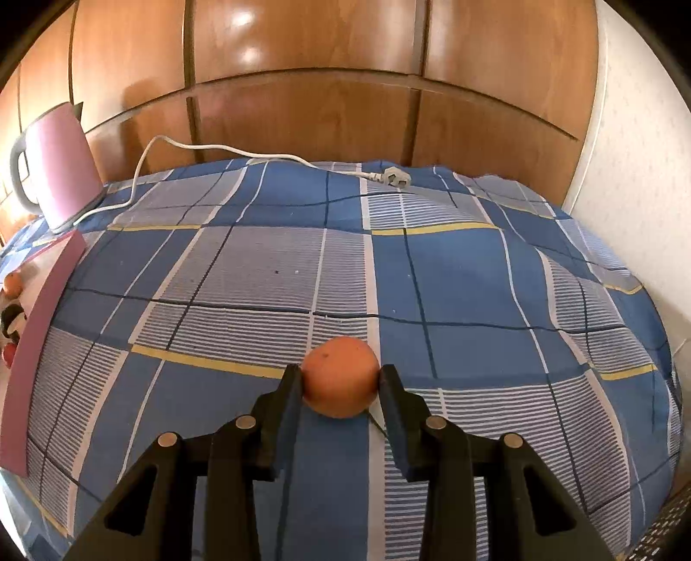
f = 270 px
Judging by eye, the smooth round orange fruit located at 340,376 is 115 mm from the camera.
Between the surface at 271,348 and the surface at 408,274, the object deeper in the scene is the surface at 408,274.
The z-distance from the camera to the surface at 413,301 is 192 mm.
Straight-line distance, the surface at 298,456 to the smooth round orange fruit located at 340,376: 47 mm.
Along the camera's viewing axis, the surface at 291,413 is 92 mm out.
